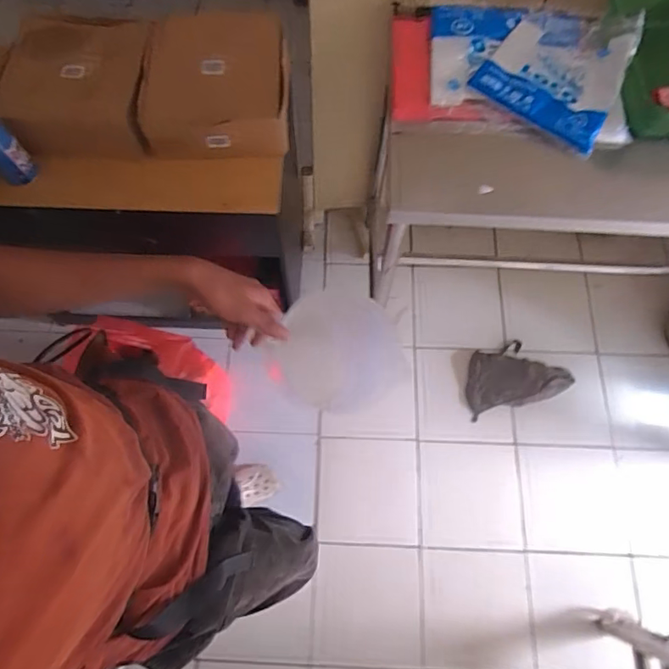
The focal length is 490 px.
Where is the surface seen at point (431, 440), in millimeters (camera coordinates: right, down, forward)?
(299, 328, 1542)

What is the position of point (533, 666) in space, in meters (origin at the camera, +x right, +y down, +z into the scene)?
(0.531, 0.883, 1.343)

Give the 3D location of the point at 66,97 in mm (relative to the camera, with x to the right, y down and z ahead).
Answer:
(-486, -429, 882)

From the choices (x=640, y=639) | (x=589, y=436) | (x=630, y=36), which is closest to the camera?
(x=630, y=36)

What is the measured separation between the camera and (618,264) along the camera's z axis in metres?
1.54

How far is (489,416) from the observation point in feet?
5.10

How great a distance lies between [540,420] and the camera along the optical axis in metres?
1.55

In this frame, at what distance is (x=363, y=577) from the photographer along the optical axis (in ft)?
4.66

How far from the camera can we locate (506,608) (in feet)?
4.59

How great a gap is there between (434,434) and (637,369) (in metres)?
0.70

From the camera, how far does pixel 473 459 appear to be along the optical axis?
1528mm

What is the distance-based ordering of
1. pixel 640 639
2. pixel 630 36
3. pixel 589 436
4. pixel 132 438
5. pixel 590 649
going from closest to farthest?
1. pixel 132 438
2. pixel 630 36
3. pixel 640 639
4. pixel 590 649
5. pixel 589 436

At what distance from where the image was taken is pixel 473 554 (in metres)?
1.44

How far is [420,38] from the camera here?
0.97 meters

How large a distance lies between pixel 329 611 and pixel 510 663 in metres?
0.50

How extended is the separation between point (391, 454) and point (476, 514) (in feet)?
0.98

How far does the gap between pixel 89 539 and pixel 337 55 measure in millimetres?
1122

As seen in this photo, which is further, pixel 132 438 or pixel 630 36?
pixel 630 36

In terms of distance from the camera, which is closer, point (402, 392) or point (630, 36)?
point (630, 36)

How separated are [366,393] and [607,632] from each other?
90.5cm

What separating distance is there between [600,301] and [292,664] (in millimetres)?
1440

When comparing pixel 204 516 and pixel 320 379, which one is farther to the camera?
pixel 320 379

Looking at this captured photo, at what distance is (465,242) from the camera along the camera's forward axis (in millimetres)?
1487
